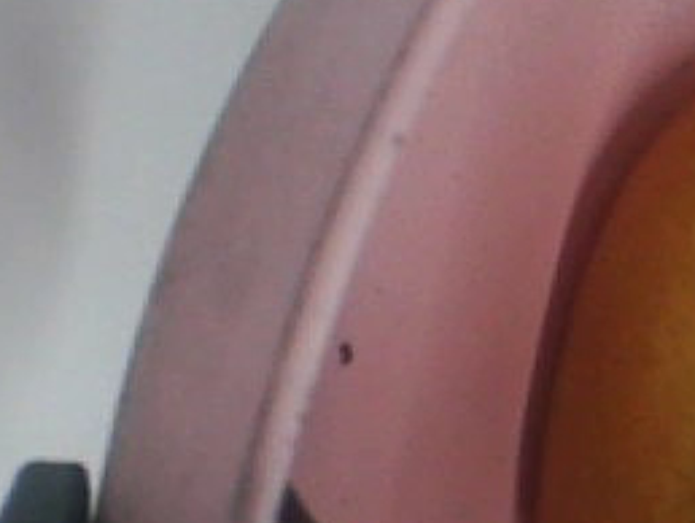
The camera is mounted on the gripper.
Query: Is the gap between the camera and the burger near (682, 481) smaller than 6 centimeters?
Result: nope
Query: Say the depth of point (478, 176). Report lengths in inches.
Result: 5.9 inches
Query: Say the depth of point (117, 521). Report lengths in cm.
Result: 9.5 centimeters
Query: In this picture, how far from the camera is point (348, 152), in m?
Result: 0.088 meters
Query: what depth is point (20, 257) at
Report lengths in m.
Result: 0.245 meters
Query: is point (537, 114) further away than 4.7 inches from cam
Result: yep
